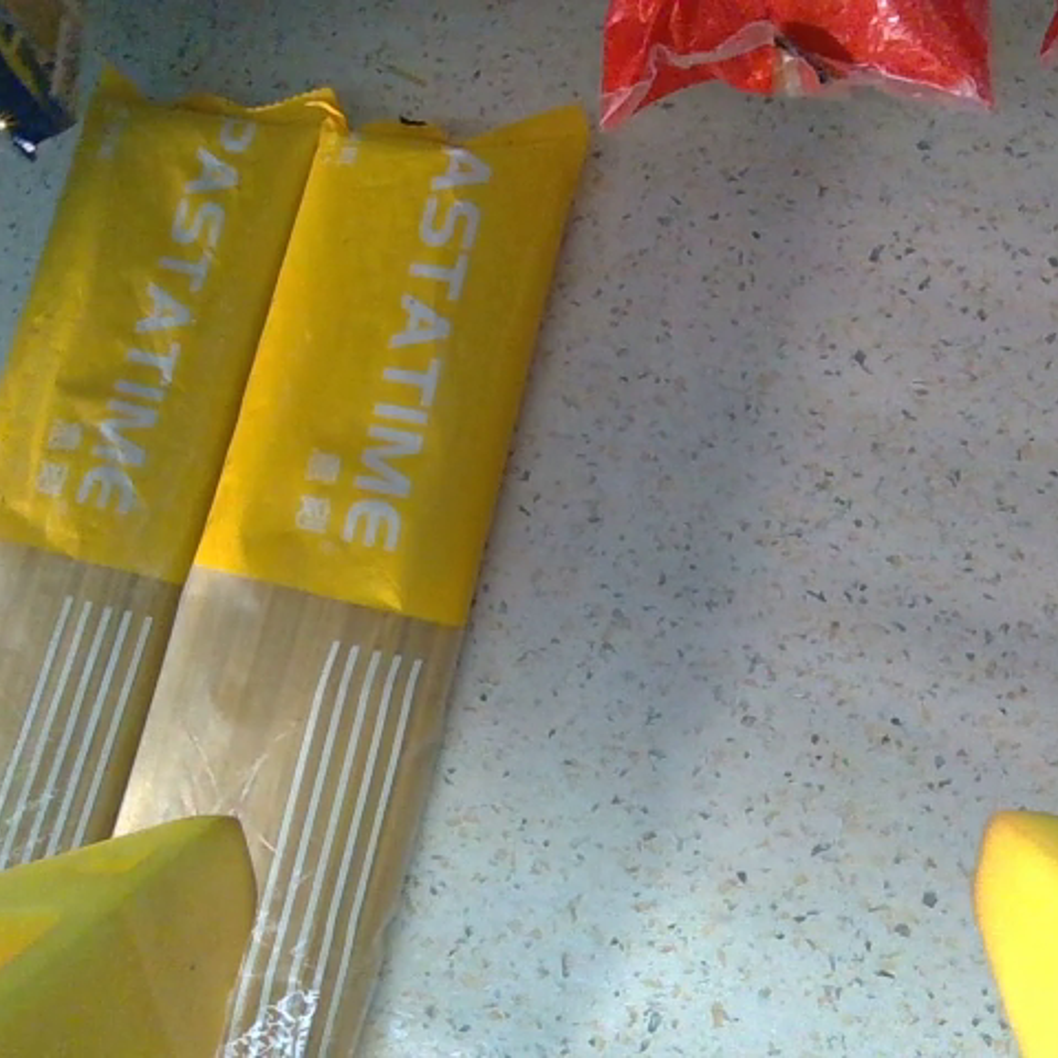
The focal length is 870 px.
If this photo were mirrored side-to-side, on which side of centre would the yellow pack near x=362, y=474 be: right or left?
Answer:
right
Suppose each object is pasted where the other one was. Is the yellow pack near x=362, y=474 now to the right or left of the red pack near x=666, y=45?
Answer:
right
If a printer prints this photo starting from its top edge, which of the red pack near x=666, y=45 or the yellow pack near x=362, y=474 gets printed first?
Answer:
the red pack
